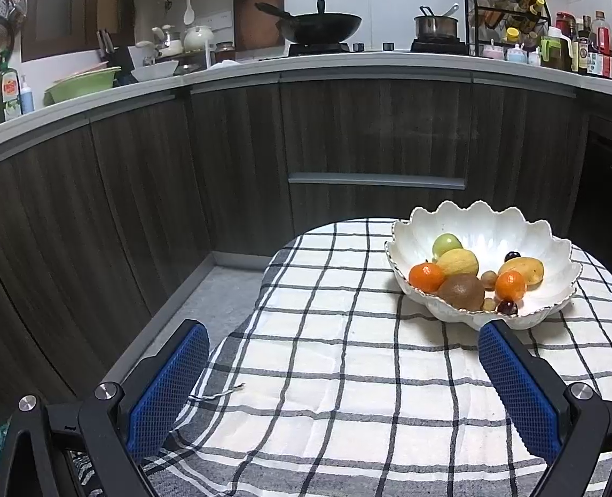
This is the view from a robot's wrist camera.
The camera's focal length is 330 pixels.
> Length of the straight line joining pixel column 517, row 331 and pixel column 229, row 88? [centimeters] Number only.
104.5
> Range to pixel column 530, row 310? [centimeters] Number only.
35.7
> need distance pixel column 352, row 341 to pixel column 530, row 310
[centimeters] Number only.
24.2
